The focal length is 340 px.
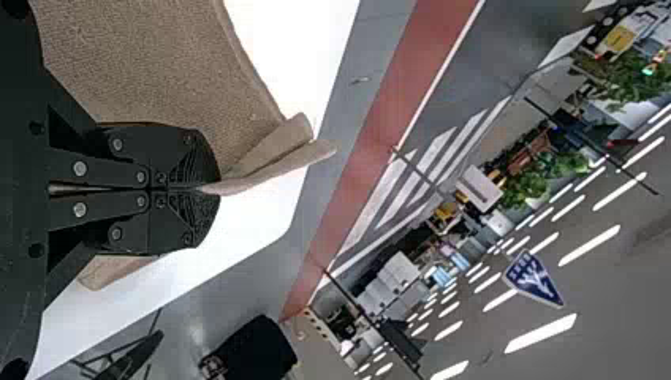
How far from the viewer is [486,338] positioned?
19.777 feet

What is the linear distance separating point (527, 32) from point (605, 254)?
358.3 centimetres

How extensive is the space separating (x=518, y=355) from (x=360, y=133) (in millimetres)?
4024

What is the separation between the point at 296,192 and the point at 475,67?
11.387 feet

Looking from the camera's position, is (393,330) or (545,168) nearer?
(393,330)

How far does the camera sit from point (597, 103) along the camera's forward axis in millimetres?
7809

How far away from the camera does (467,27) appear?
2736mm

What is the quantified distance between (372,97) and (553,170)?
35.597ft

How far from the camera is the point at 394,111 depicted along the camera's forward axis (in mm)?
3047

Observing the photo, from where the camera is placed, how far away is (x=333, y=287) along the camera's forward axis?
23.736ft

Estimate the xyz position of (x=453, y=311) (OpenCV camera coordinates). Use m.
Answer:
(3.134, 3.264, 9.087)

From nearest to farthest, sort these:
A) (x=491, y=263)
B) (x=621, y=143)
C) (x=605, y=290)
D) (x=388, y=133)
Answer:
(x=388, y=133) → (x=605, y=290) → (x=621, y=143) → (x=491, y=263)

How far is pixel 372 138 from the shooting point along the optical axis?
313.1 centimetres

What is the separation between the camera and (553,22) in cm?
435.8

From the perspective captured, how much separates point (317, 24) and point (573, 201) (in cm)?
1095.1

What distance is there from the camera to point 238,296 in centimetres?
368.1

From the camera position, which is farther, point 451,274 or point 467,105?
point 451,274

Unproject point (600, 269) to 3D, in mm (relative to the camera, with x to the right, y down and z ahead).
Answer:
(3771, 1159, 4827)

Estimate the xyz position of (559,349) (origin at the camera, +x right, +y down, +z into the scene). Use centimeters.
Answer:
(267.0, 191.7, 404.7)

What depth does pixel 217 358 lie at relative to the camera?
412.7 cm

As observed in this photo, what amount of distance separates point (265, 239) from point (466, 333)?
7500 mm

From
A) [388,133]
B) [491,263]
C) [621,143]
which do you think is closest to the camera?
[388,133]

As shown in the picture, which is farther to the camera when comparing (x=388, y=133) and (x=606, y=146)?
(x=606, y=146)
